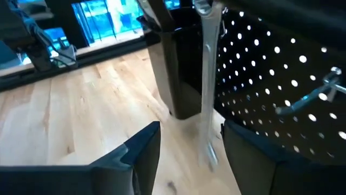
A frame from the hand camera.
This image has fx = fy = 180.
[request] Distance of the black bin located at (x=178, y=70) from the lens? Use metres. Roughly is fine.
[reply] 0.20 metres from the camera.
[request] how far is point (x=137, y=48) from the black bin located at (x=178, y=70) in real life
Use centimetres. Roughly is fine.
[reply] Close to 46 centimetres.
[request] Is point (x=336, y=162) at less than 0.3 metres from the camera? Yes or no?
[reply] Yes
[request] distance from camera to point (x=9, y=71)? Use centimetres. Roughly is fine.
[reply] Point (x=9, y=71) sits about 57 centimetres away.
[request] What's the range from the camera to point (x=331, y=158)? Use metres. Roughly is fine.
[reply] Close to 0.16 metres.
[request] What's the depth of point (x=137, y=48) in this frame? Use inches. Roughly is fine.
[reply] The camera is 24 inches from point (x=137, y=48).
